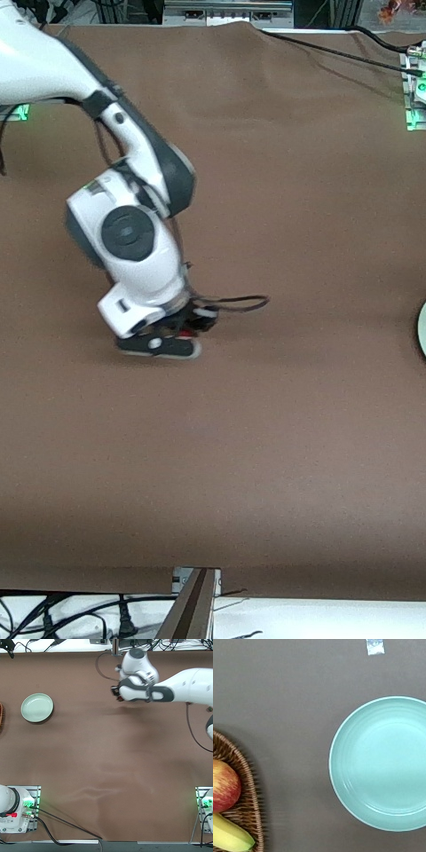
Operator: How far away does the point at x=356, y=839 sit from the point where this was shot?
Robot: Approx. 57.3 centimetres
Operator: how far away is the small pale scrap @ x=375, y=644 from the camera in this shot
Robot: Approx. 53.3 centimetres
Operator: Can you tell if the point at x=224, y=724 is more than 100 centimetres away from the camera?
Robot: No
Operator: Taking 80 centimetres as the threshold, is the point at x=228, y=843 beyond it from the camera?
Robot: No
